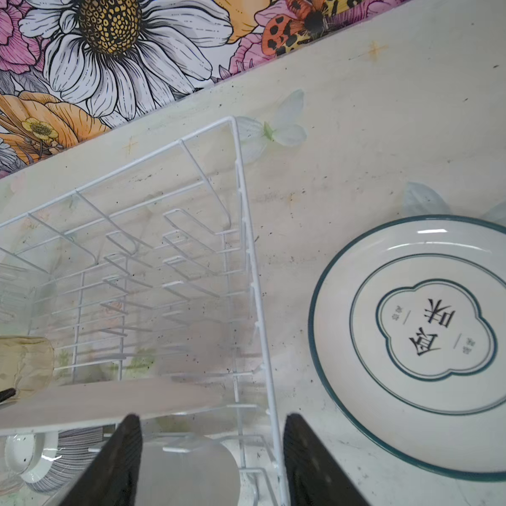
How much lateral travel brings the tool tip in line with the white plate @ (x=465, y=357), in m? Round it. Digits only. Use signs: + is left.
-0.19
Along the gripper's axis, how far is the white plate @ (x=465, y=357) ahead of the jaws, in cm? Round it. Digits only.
10
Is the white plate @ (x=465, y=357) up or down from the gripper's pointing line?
down
